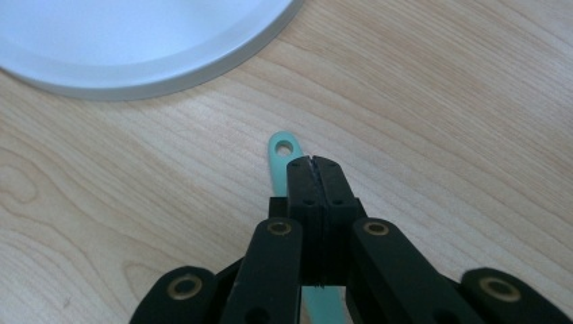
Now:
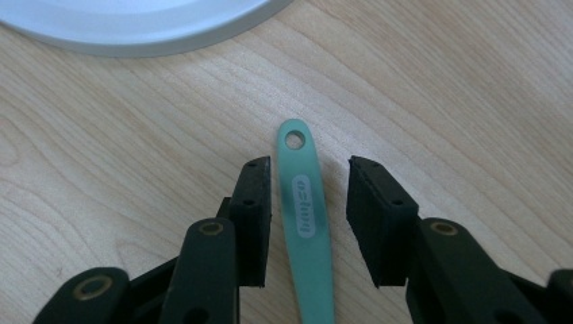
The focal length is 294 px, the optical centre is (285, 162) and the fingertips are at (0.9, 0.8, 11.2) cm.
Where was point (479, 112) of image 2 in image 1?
[444, 110]
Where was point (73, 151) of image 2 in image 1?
[86, 183]
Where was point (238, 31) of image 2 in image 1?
[228, 68]
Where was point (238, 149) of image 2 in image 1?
[235, 165]
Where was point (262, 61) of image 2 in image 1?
[250, 90]
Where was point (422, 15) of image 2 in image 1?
[378, 40]
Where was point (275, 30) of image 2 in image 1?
[258, 65]
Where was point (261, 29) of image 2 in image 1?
[246, 65]
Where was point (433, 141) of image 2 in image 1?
[409, 138]
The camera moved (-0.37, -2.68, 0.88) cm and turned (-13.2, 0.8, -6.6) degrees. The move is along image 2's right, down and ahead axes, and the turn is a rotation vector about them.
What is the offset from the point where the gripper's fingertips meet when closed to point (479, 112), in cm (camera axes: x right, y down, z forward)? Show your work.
Match in image 1: (444, 110)
Lens distortion: small
Corrected for the turn = (444, 110) rotated by (13.2, -0.8, 6.6) degrees = (458, 57)
Shift in y = 57 - 112 = -55 px
Pixels from centre = 57 - 162 = -105 px
Depth = (focal length · move down - pixels from centre · move ahead) / shift = (294 · (-2.68) - (-105) · 0.88) / (-55) = (-787.92 - (-92.4)) / (-55) = -695.52 / (-55) = 12.6 cm
Right of the camera = (x - centre x) · depth / focal length = (479 - 285) · 12.6 / 294 = 8.3 cm
Down from the camera = (y - centre y) · depth / focal length = (112 - 162) · 12.6 / 294 = -2.1 cm
Offset = (right, down, depth) - fingertips = (8.3, -2.1, 12.6) - (0.9, 0.8, 11.2) = (7.4, -2.9, 1.4) cm
If I closed now, would that point be between the fingertips? no
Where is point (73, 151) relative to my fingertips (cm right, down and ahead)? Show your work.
Match in image 1: (86, 183)
Lens distortion: small
Corrected for the turn = (86, 183) rotated by (13.2, -0.8, 6.6) degrees = (79, 91)
Shift in y = 91 - 151 = -60 px
Pixels from centre = 91 - 162 = -71 px
Depth = (focal length · move down - pixels from centre · move ahead) / shift = (294 · (-2.68) - (-71) · 0.88) / (-60) = (-787.92 - (-62.48)) / (-60) = -725.44 / (-60) = 12.1 cm
Right of the camera = (x - centre x) · depth / focal length = (73 - 285) · 12.1 / 294 = -8.7 cm
Down from the camera = (y - centre y) · depth / focal length = (151 - 162) · 12.1 / 294 = -0.5 cm
Offset = (right, down, depth) - fingertips = (-8.7, -0.5, 12.1) - (0.9, 0.8, 11.2) = (-9.6, -1.3, 0.9) cm
If I closed now, would that point be between the fingertips? no
